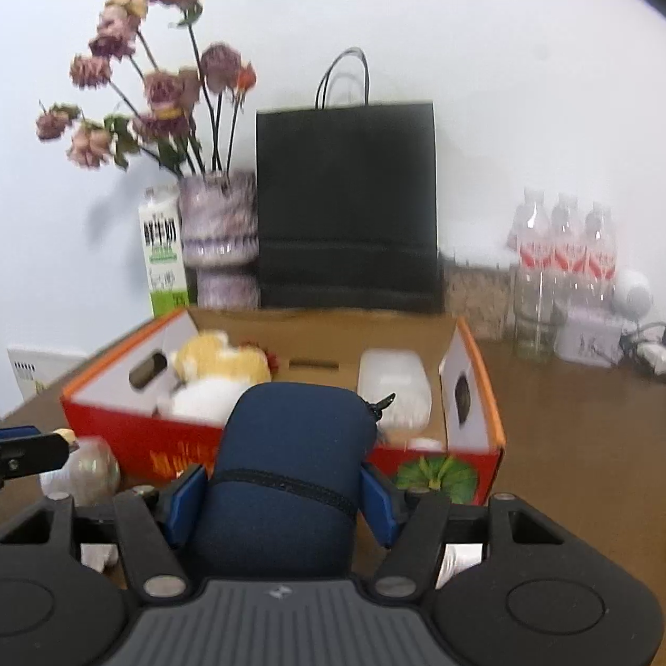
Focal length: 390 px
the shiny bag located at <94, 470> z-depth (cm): 25.6
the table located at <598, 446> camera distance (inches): 11.3
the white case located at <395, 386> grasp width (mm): 67
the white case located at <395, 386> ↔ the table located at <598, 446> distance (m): 0.222
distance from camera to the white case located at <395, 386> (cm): 33.4
